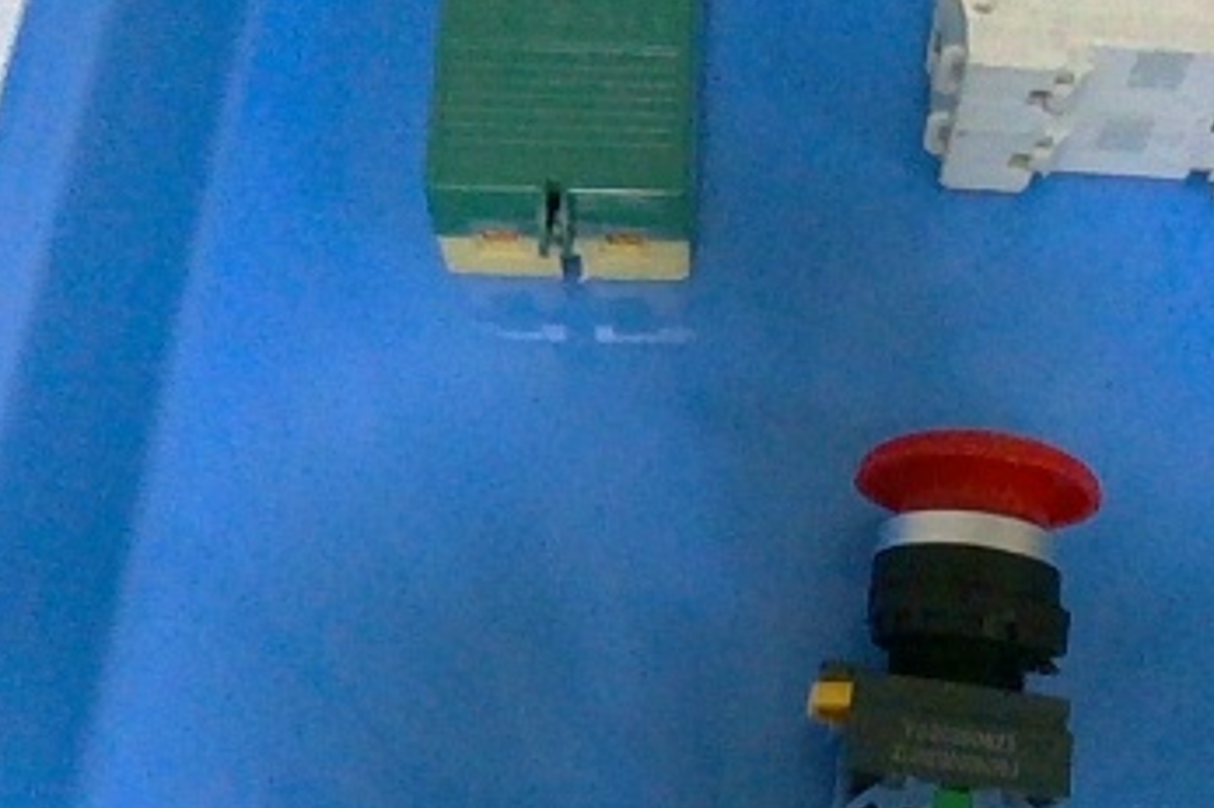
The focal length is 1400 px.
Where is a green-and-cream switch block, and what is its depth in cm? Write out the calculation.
Position in the image: (565, 54)
Endpoints: (443, 10), (702, 20)
Span in pixels = √((702 − 443)² + (20 − 10)²) = 259 px
True span ≈ 4.3 cm
Distance from the camera = focal length × true span / span in pixels = 1400 × 4.3 / 259 = 23.2 cm
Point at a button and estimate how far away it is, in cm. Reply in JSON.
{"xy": [956, 732], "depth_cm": 19.3}
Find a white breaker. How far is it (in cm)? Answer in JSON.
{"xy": [1166, 33], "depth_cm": 22.6}
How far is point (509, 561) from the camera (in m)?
0.235
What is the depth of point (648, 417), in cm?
24.3
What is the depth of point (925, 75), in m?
0.265
